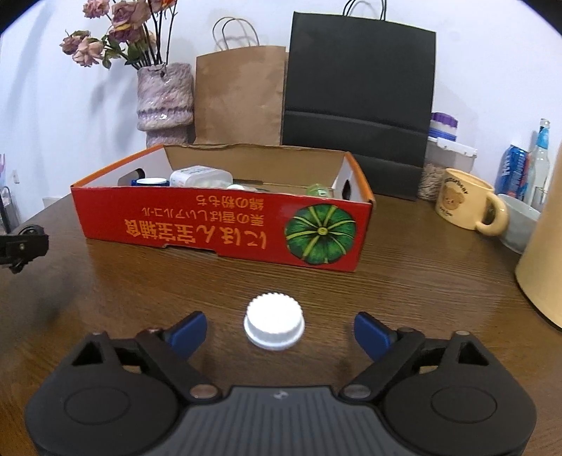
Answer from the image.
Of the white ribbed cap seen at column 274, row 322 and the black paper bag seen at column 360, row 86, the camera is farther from the black paper bag.
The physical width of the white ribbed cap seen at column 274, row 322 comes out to 40 millimetres.
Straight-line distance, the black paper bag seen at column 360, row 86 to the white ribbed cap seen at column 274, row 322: 397 millimetres.
